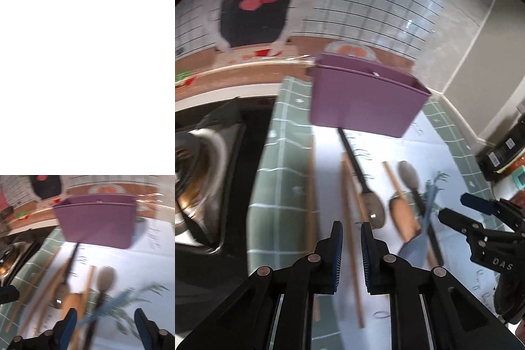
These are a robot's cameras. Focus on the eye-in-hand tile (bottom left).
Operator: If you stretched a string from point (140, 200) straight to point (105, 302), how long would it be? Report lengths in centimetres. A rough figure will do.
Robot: 32 cm
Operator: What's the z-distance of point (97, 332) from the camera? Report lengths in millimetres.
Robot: 136 mm
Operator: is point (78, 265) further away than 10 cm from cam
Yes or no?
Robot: yes
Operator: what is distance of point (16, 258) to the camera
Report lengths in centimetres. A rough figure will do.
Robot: 31 cm
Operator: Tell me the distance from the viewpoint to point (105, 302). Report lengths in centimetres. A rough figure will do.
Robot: 17 cm
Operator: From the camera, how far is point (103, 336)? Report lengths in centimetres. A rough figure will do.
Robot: 13 cm
